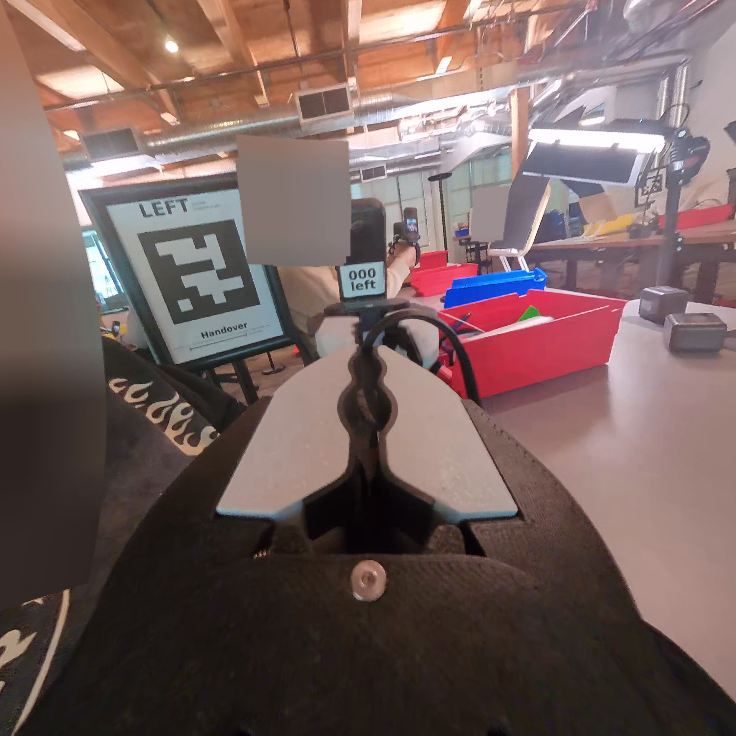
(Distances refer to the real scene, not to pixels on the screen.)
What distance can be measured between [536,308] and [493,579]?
65.7 centimetres

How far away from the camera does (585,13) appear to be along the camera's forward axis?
3256mm

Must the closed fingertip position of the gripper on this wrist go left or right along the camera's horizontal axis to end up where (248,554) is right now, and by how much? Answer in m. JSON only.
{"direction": "left", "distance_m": 0.022}

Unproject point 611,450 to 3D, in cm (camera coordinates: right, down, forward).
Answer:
(26.2, 8.9, 33.2)

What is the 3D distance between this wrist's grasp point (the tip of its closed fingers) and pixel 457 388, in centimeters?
34.0

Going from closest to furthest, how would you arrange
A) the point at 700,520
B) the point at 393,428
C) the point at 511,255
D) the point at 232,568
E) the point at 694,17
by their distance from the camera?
the point at 232,568, the point at 393,428, the point at 700,520, the point at 511,255, the point at 694,17

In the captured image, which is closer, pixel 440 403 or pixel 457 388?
pixel 440 403

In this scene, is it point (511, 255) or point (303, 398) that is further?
point (511, 255)

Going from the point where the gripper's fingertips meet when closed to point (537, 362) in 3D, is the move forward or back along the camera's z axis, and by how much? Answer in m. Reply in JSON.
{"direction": "forward", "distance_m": 0.323}

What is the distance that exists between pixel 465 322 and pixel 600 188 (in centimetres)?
260.9

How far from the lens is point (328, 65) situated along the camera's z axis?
12.949 ft

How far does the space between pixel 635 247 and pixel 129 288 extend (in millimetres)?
2807

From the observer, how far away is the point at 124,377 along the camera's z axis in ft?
1.064

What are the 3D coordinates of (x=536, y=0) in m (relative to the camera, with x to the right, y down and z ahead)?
(2.013, -4.389, 3.689)

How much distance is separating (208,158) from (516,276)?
224.12 inches

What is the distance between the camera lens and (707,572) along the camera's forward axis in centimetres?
21.3

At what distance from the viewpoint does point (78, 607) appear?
0.560 ft

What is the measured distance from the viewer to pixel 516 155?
463.9 centimetres

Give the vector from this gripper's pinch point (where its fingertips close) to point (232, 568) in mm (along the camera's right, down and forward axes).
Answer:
(-22, 42, -93)

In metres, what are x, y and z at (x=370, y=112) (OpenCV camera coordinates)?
(0.032, -3.307, 3.997)

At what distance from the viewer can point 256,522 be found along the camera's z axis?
0.204 feet

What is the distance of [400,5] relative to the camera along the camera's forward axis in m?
3.418

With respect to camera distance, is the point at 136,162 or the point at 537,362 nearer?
the point at 537,362

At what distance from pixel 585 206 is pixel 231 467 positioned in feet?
10.827

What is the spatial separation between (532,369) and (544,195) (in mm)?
889

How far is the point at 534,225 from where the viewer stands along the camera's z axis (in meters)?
1.071

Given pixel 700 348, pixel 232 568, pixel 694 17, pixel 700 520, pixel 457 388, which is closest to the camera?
pixel 232 568
